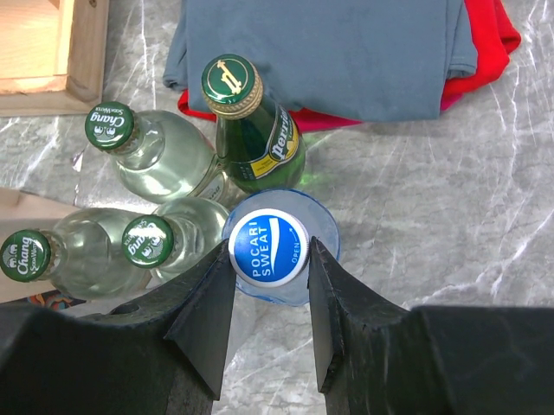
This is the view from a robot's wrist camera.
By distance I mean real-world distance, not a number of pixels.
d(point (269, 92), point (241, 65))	148 mm
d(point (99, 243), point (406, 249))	257 mm
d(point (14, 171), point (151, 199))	238 mm
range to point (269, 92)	299 mm
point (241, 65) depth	155 mm
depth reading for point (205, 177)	249 mm
